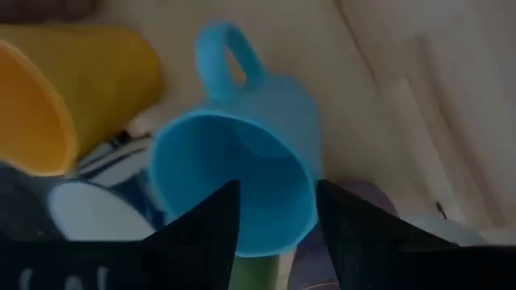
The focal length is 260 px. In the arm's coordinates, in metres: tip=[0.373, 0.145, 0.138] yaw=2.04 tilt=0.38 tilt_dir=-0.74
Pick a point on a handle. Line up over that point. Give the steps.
Handle: pixel (222, 60)
Where the gripper would land: (320, 115)
Offset right in the image: about -0.033 m
Offset up in the image: about 0.050 m
Image right, in the arm's axes = (cos(yaw), sin(yaw)) = (cos(2.04), sin(2.04)) = (-0.452, 0.892)
Image up, in the arm's axes = (-sin(yaw), cos(yaw)) = (-0.892, -0.452)
Move = offset right * image right + offset up * image up = -0.033 * (-0.452, 0.892) + 0.050 * (-0.892, -0.452) = (-0.030, -0.052) m
Goal = tip + move = (0.373, 0.145) + (-0.030, -0.052) = (0.343, 0.093) m
Distance to move = sqrt((-0.030)^2 + (-0.052)^2) = 0.060 m
Already lined up (within 0.02 m)? 0.060 >= 0.02, so no
